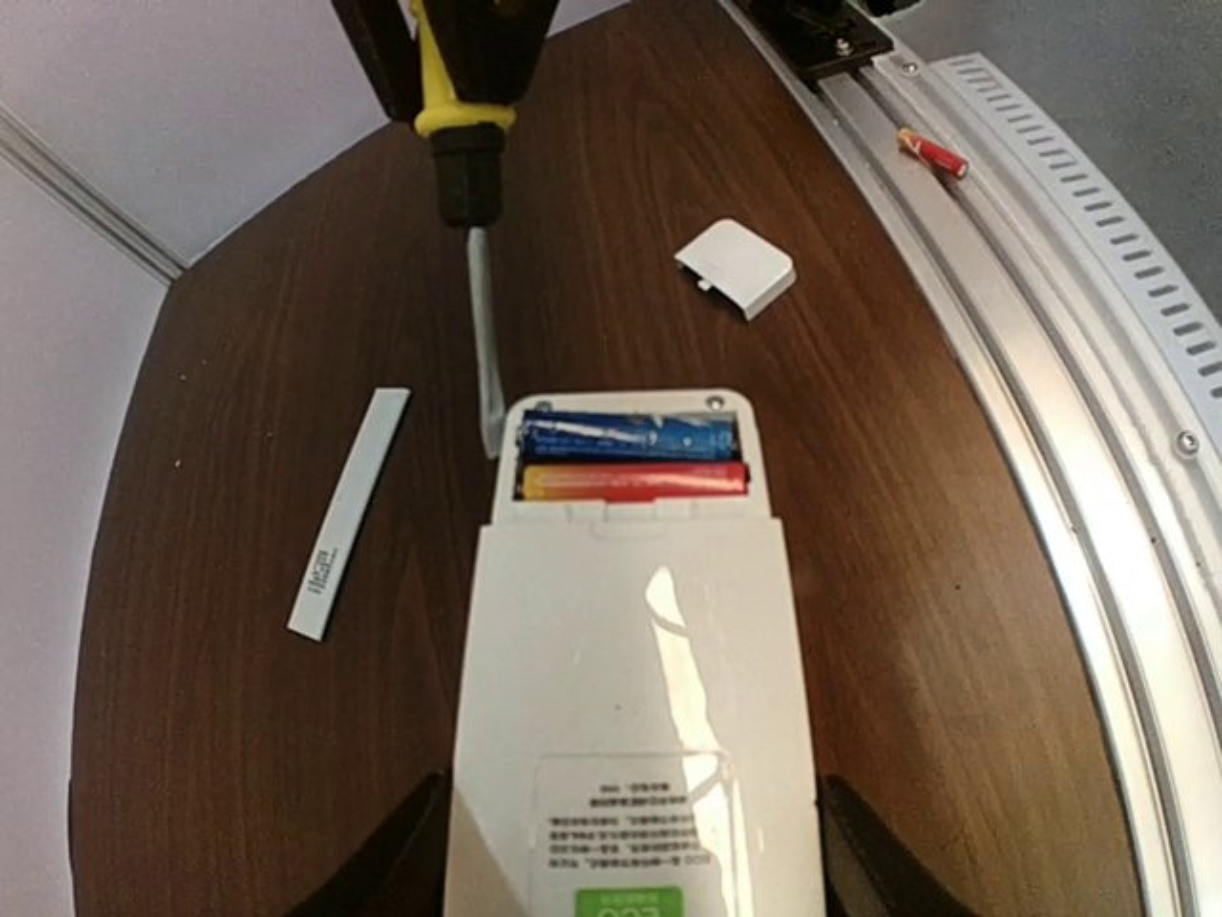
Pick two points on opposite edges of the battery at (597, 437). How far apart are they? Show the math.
True size ≈ 4.3 cm
Edge pixels: (520, 437), (736, 437)
Apparent size = 736 − 520 = 216 px
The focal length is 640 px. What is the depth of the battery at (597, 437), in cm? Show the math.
Depth = focal length × true size / apparent size = 640 × 4.3 / 216 = 12.7 cm
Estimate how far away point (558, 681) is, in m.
0.095
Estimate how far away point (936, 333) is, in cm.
25.2
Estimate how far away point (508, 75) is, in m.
0.096
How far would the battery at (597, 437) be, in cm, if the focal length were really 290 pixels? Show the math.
Depth = focal length × true size / apparent size = 290 × 4.3 / 216 = 5.8 cm
